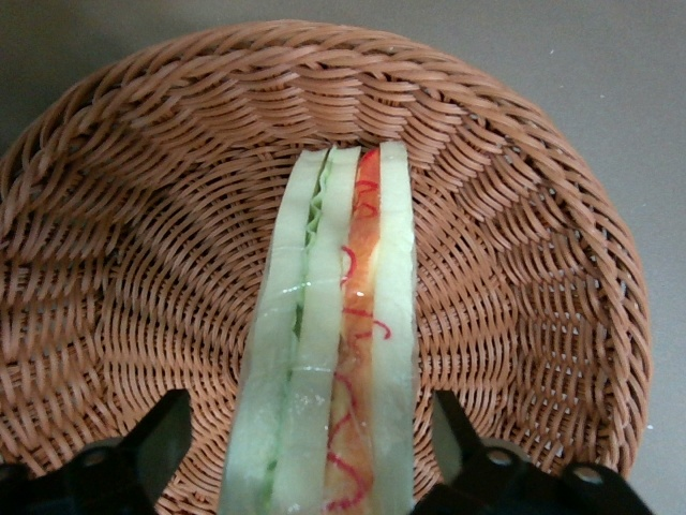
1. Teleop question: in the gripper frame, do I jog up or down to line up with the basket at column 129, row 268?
up
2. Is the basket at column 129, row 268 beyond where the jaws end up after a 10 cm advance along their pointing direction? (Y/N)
N
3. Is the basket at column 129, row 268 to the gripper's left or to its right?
left
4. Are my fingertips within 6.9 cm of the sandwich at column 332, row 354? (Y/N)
Y
